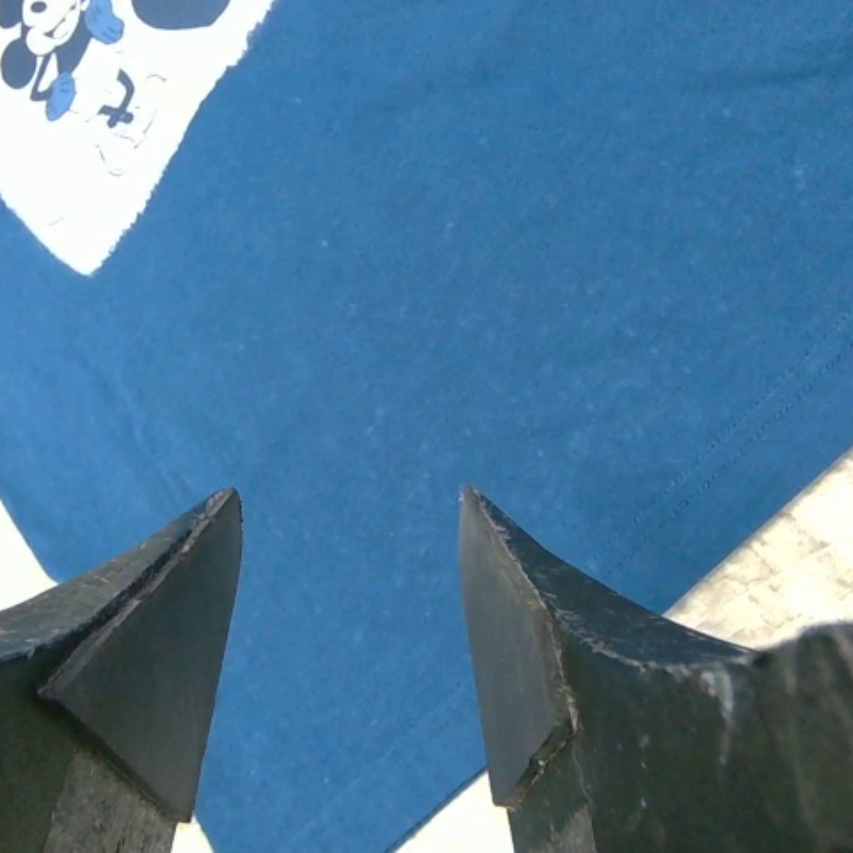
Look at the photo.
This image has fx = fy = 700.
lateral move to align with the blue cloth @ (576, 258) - right: 7.1 centimetres
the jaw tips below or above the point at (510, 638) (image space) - above
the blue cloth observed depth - 22.7 centimetres
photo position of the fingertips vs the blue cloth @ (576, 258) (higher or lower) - lower
